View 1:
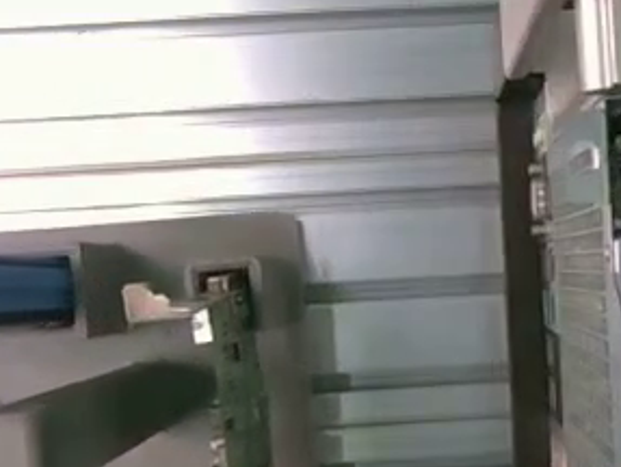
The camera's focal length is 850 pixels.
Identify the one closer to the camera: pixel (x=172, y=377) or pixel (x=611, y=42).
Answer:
pixel (x=611, y=42)
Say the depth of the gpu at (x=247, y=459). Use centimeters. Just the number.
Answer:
31.5
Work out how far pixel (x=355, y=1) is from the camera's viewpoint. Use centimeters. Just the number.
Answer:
38.4
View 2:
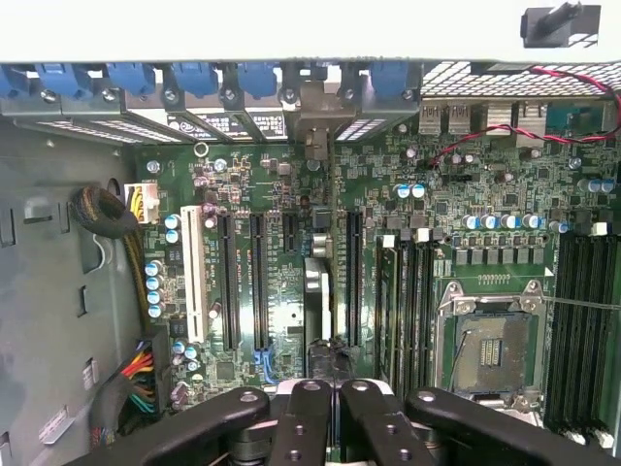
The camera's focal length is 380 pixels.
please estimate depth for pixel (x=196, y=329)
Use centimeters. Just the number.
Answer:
24.1
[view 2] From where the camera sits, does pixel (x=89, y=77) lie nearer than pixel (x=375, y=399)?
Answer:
No
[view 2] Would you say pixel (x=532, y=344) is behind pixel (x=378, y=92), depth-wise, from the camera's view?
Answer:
Yes
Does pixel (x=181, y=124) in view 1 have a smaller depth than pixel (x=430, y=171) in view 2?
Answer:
No
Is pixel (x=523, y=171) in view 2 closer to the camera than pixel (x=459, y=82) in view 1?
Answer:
Yes
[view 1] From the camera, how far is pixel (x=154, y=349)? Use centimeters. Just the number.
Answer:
38.5
